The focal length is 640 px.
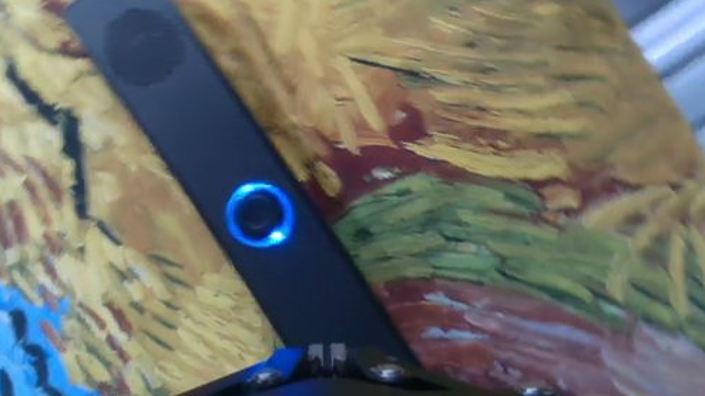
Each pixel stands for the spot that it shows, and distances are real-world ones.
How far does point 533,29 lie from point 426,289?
18.5cm

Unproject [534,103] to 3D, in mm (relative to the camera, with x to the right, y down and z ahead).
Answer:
(119, -62, 423)

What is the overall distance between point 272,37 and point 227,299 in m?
0.17

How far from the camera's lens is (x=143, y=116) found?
0.35 m

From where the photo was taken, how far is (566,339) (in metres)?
0.42

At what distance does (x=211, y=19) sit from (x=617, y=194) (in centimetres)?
28.7

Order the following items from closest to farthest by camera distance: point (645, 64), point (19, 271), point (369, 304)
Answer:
point (369, 304) → point (19, 271) → point (645, 64)

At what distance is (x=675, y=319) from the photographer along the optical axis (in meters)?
0.42

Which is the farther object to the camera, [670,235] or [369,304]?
[670,235]

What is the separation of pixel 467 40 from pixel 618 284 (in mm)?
186

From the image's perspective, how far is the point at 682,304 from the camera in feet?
1.40

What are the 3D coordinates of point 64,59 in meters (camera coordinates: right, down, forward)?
(-0.183, -0.089, 0.406)

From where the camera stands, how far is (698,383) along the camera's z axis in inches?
16.73

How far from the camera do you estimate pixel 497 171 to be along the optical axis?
42.1 cm

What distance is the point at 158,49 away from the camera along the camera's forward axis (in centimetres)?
35.3

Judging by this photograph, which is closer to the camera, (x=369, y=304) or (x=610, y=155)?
(x=369, y=304)

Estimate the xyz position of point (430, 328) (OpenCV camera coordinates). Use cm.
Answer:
(5.0, 8.3, 41.6)

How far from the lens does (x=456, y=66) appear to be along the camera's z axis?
1.380ft

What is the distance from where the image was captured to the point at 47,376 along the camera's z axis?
400 mm

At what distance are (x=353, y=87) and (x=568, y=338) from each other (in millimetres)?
213

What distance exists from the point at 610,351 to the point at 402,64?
0.23 m

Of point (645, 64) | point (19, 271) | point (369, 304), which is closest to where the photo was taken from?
point (369, 304)

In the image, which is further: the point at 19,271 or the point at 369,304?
the point at 19,271
